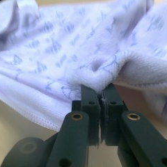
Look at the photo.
the spot at (6, 35) depth: 29 centimeters
the spot at (119, 104) depth (from camera): 8 centimeters
Distance (the spot at (136, 136), the spot at (108, 128)): 2 centimeters
farther from camera (the spot at (109, 85) vs the spot at (108, 128)): The spot at (109, 85)
